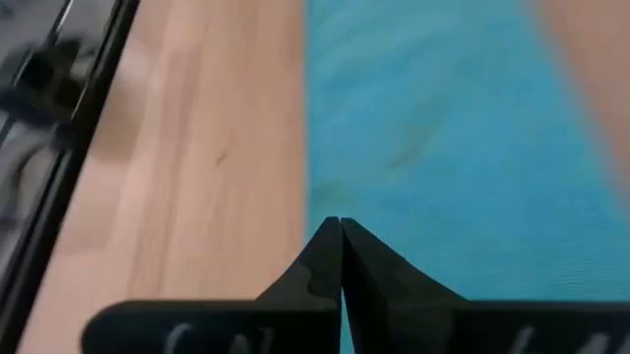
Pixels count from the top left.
Q1. Could you tell me how far apart the spot at x=246, y=197 and the spot at x=69, y=188 really are, in mm? Roughly is fine. Answer in JSON.
A1. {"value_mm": 156}

Q2. I need the actual distance from the spot at x=26, y=67 to the spot at x=605, y=93, not the on-screen one. (in mm) Roughly is fine. Answer in JSON.
A2. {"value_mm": 381}

Q3. Compute the depth of the spot at x=246, y=197 in camera coordinates. (in mm) Roughly is fine. Answer in JSON.
A3. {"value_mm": 204}

Q4. distance from camera to the spot at x=253, y=203, in mm? Roughly is fine. Answer in JSON.
A4. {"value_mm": 201}

Q5. Order the spot at x=69, y=188 and the spot at x=570, y=188 by distance to the camera: which is closest? Answer in JSON.
A5. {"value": "spot at x=570, y=188"}

Q6. Between the spot at x=145, y=203 and the spot at x=253, y=203, what's the distance, in mm? Roughly is fine. Answer in JSON.
A6. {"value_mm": 83}

Q7. Tell me the distance between the camera and the spot at x=605, y=93. (in mm) Roughly is fine. Answer in JSON.
A7. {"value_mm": 176}

Q8. Check whether the distance from the camera to the spot at x=145, y=203 is below 120 millimeters. Answer in JSON.
A8. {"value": false}

